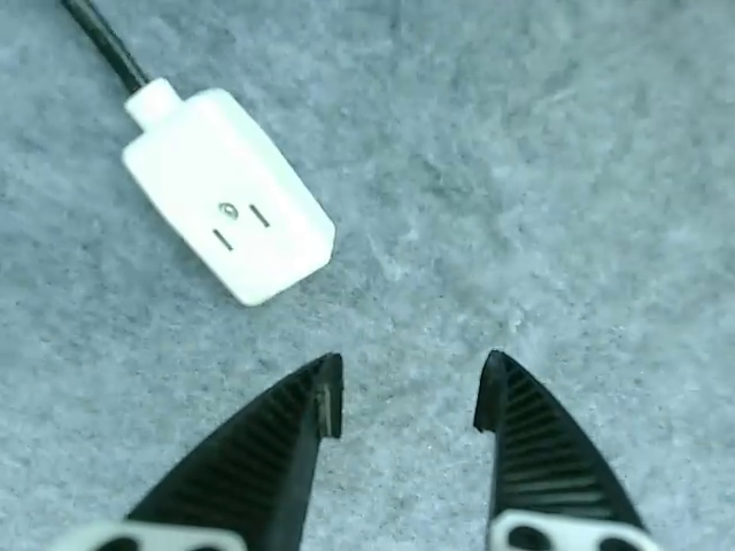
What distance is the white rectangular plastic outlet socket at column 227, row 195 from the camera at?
0.120 metres.

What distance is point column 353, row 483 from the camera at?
0.192 metres.

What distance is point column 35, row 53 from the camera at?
0.126 metres.

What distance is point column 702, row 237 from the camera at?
0.148 metres.

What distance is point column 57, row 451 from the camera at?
0.184 metres.

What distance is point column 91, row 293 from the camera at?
0.156 metres.

